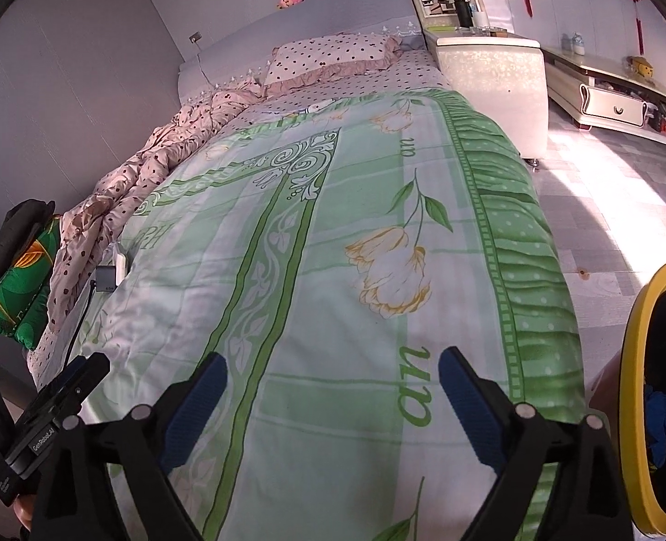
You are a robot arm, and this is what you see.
**How far from the camera would you say the white nightstand near (492, 65) is? (Unit: m) Round it. Just the number.**
0.74

**Point (163, 317) — depth? (Unit: m) Round it. Just the number.**
0.38

**Which is closer to the camera if you compare point (251, 488) and point (461, 150)?**
point (251, 488)

**Work out how much farther point (488, 130) lies from the camera than point (545, 388) does. (Unit: m) Round it. Just the number.**
0.22

**From the camera, how far is point (213, 201)? (Unit: m) Round it. Just the number.**
0.57

**Find the distance between point (363, 289) and the camera. (Unit: m) Round it. Just the number.**
0.27

